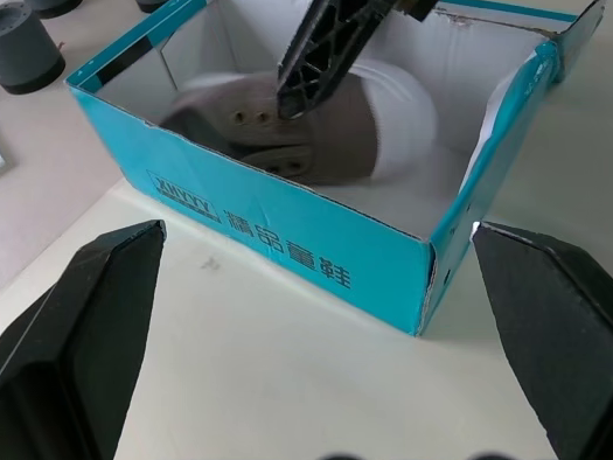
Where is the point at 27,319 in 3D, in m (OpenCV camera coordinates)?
(-0.040, 0.013, 0.064)

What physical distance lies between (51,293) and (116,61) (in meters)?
0.229

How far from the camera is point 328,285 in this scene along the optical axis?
9.26 inches

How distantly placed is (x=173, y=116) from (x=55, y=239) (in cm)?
12.6

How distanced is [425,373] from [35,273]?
23.7cm

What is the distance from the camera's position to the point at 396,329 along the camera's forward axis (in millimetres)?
229

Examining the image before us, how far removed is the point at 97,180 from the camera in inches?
12.54

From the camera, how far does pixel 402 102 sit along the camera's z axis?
0.769 ft

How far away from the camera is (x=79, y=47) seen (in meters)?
0.439

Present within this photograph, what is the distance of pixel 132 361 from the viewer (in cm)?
7.9

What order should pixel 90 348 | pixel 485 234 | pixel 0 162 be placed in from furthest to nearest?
pixel 0 162
pixel 485 234
pixel 90 348

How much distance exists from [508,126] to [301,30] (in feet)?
0.325

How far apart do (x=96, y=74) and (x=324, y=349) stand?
0.194m

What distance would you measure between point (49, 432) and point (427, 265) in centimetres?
13.5

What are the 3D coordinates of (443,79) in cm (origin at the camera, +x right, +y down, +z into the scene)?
(7.4, -8.2, 25.0)

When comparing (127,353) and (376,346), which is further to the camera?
(376,346)

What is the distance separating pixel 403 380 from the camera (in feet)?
0.702

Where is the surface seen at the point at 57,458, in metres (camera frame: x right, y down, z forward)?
(-0.035, 0.032, 0.063)

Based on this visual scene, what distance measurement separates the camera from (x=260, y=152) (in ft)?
0.812

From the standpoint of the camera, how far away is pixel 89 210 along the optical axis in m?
0.302

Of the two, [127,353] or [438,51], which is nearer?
[127,353]

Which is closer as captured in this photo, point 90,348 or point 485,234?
point 90,348

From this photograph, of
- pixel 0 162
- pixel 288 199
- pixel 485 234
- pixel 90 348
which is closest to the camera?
pixel 90 348
